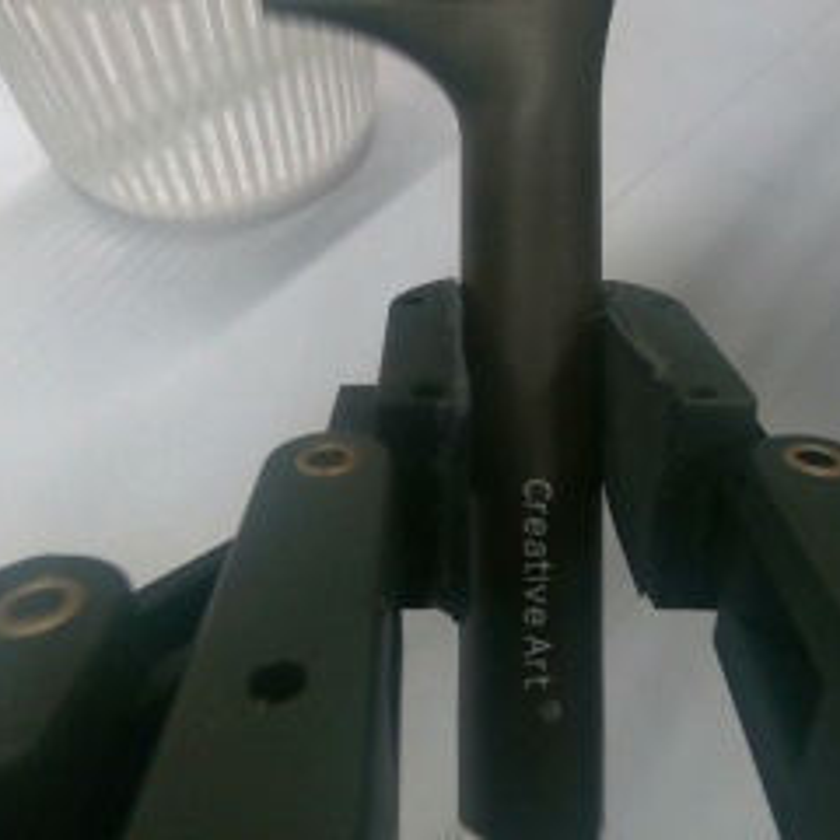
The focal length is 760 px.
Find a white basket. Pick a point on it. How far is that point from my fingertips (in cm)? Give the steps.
Where the fingertips would meet: at (513, 387), depth ≈ 10.8 cm
White basket: at (194, 99), depth ≈ 22.5 cm
Ahead = object depth - fingertip depth = 22.5 - 10.8 = 11.7 cm
Right of the fingertips ≈ -9.0 cm
Down from the fingertips ≈ -9.1 cm
Total distance = sqrt(ahead^2 + right^2 + down^2) = sqrt(11.7^2 + (-9.0)^2 + (-9.1)^2) = 17.3 cm
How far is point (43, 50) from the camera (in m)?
0.209
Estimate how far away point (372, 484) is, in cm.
7.6
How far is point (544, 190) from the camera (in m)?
0.095
